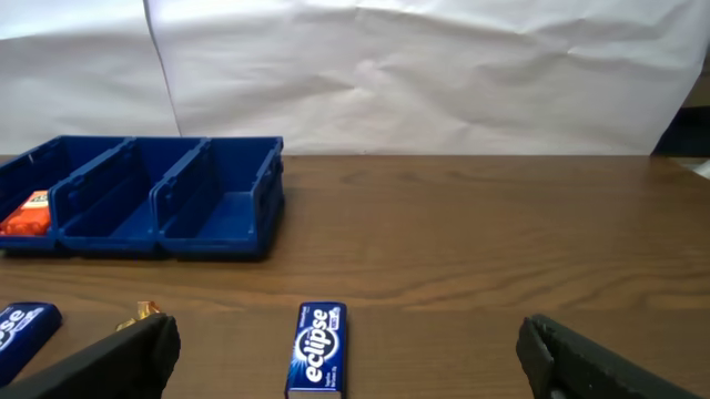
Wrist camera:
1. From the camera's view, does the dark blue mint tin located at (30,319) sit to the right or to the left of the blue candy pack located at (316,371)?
left
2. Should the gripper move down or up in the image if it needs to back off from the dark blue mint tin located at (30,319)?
up
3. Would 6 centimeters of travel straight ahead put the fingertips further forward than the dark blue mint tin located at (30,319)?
No
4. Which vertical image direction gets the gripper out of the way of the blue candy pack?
up
